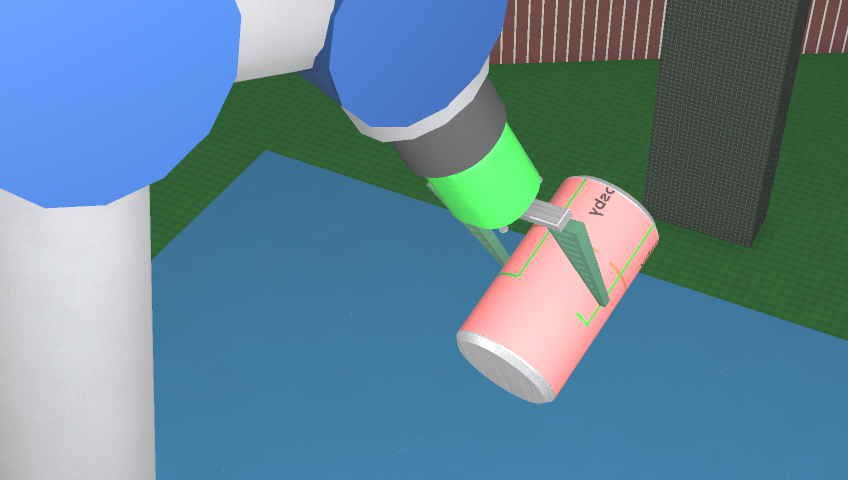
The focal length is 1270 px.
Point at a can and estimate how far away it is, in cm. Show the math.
Position in the image: (552, 296)
Edge pixels: (494, 382), (622, 190)
Span in pixels = sqrt((622 - 494)**2 + (382 - 190)**2) = 231 px
Physical span ~ 13.2 cm
Depth = focal length * physical span / span in pixels = 1270 * 13.2 / 231 = 72.6 cm
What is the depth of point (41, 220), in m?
0.430
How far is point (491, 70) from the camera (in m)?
2.967
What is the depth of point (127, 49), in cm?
39.2
